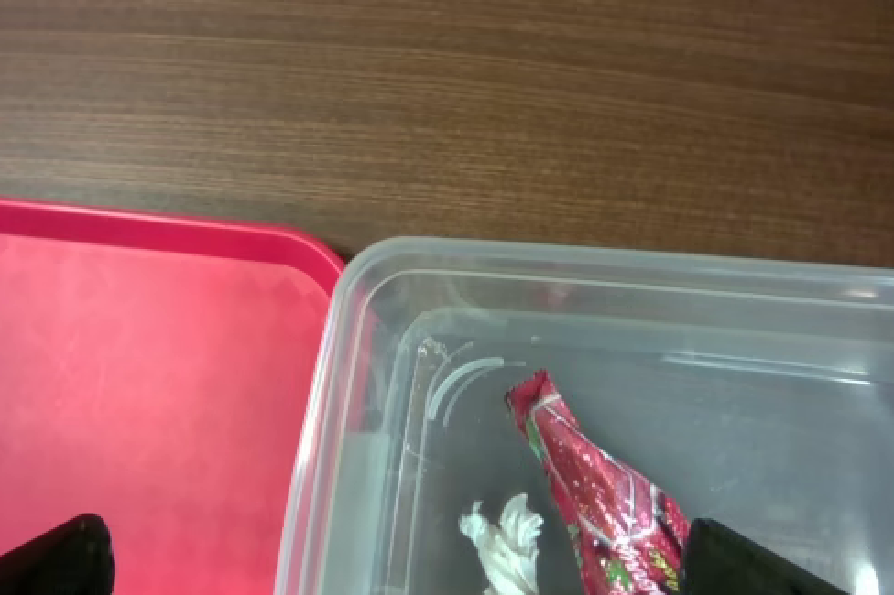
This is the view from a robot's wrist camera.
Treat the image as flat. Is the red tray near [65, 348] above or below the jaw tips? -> above
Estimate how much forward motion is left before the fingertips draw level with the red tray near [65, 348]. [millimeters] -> 173
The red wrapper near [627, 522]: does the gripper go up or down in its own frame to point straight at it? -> down
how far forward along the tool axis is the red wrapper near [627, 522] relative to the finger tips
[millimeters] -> 93
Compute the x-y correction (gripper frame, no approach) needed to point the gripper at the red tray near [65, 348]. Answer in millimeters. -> left by 155; down by 52
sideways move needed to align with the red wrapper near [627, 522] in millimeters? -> right by 83
